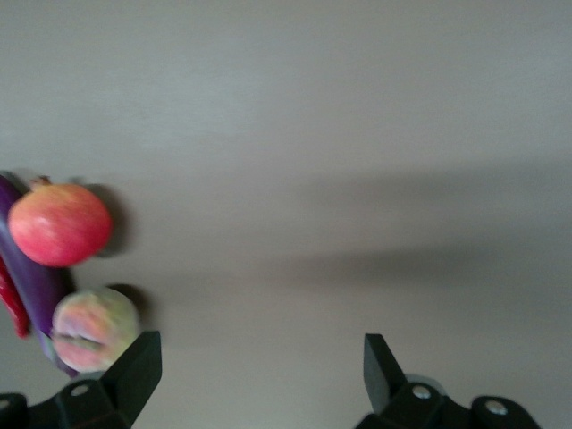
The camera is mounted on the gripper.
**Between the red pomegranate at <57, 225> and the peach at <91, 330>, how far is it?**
10.4 cm

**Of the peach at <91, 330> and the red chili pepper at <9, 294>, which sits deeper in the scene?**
the red chili pepper

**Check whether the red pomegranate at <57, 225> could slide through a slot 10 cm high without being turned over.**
yes

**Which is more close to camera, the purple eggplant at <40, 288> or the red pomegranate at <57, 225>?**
the red pomegranate

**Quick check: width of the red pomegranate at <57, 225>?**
7.6 cm

